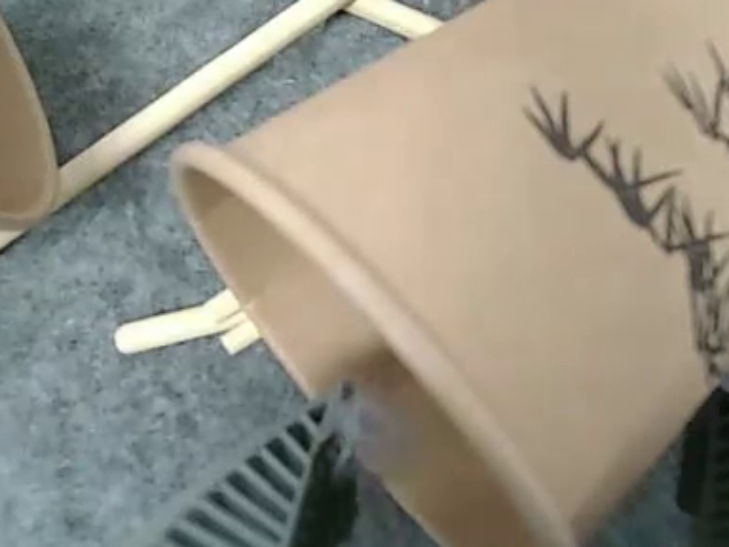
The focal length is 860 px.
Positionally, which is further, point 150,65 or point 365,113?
point 150,65

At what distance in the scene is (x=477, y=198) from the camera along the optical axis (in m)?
0.084

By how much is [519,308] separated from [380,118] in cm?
2.4

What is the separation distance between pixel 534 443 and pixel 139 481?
0.300 ft

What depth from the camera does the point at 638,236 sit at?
8.9 cm

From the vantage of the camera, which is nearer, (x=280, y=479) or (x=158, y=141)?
(x=280, y=479)

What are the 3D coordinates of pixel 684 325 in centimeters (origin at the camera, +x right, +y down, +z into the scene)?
(3.5, 0.6, 9.3)

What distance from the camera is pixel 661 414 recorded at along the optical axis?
0.094 m

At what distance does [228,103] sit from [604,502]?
0.367ft

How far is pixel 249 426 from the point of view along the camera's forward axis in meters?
0.154

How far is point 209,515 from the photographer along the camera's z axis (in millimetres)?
100

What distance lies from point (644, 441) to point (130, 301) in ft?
0.332

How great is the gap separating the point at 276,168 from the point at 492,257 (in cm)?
2.2

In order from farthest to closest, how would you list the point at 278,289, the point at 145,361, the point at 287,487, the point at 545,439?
the point at 145,361 → the point at 278,289 → the point at 287,487 → the point at 545,439

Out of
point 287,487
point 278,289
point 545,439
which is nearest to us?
point 545,439

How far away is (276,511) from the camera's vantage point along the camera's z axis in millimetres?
101

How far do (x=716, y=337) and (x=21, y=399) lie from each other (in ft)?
0.387

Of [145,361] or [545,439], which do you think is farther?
[145,361]

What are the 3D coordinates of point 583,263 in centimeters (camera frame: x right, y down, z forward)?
(2.2, -0.1, 8.6)

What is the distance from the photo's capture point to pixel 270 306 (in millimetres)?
128

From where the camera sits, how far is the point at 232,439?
15.3 centimetres

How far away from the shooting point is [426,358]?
0.255 ft

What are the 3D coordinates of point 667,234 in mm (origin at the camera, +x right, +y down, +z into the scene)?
(33, -4, 91)
